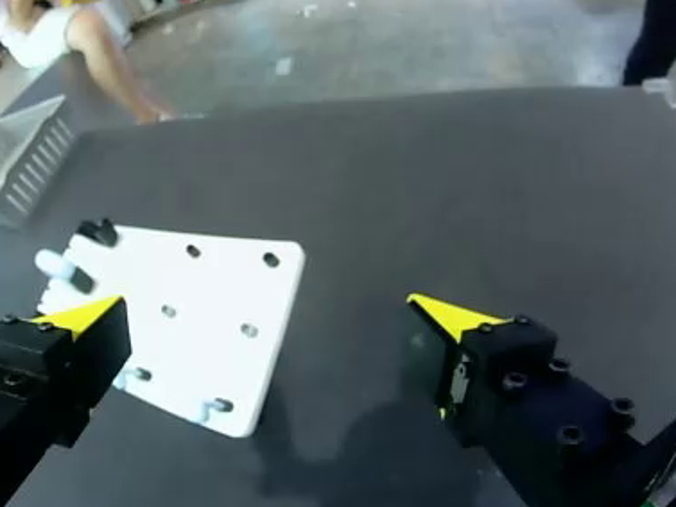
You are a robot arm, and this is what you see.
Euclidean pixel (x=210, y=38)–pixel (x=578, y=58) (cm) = 227.9
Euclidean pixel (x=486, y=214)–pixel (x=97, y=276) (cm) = 37.5
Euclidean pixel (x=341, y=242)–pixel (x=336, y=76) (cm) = 151.2
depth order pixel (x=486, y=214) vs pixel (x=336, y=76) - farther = pixel (x=336, y=76)
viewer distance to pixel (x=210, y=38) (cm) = 219.9
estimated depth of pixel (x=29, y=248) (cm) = 40.9
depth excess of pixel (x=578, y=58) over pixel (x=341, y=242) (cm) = 93.3
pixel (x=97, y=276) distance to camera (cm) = 34.5
